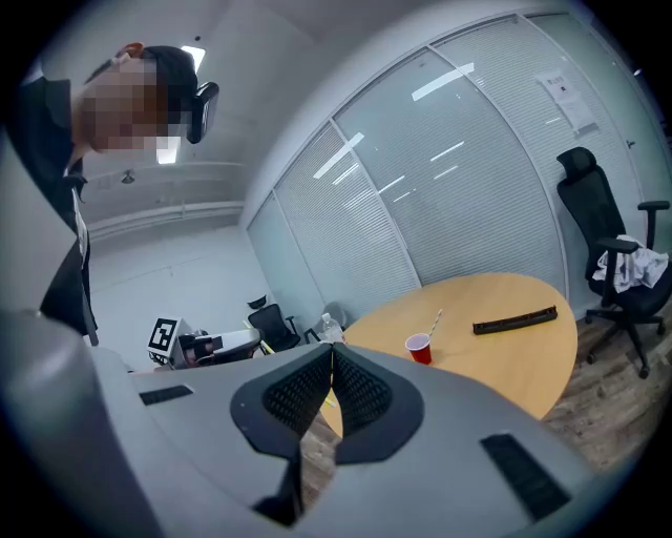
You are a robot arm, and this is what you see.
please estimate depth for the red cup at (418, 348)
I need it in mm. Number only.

413

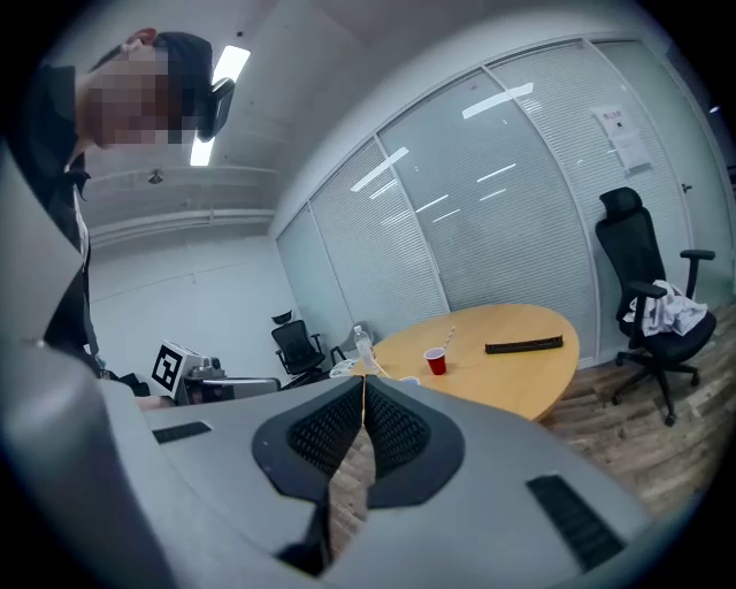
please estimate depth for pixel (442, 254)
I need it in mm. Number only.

1238

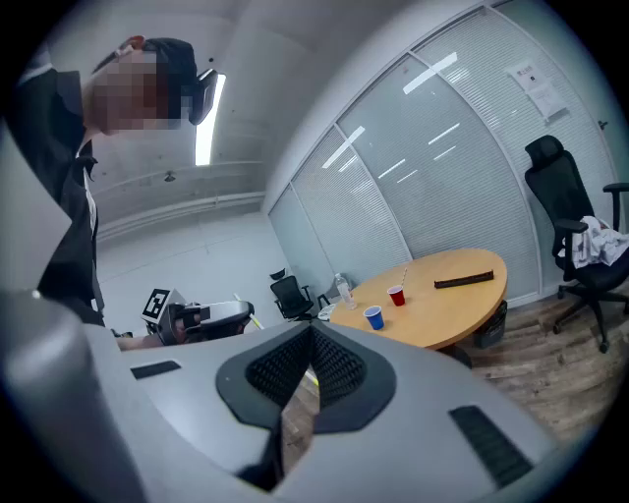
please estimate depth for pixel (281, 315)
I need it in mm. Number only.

2778

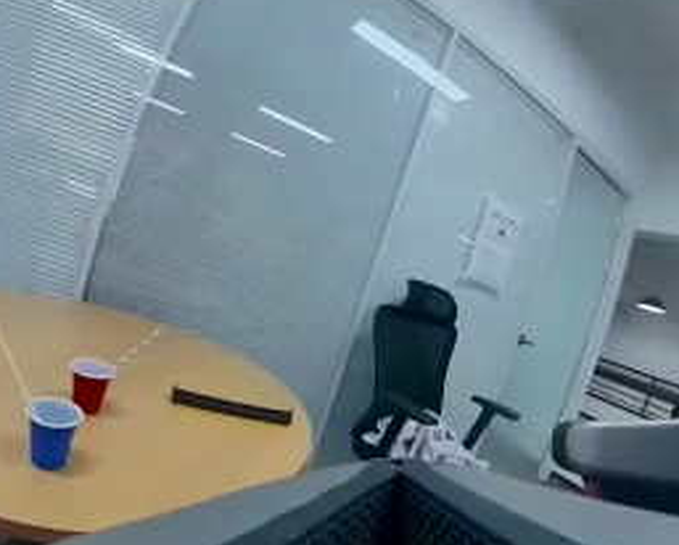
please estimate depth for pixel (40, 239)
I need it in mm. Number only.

1245

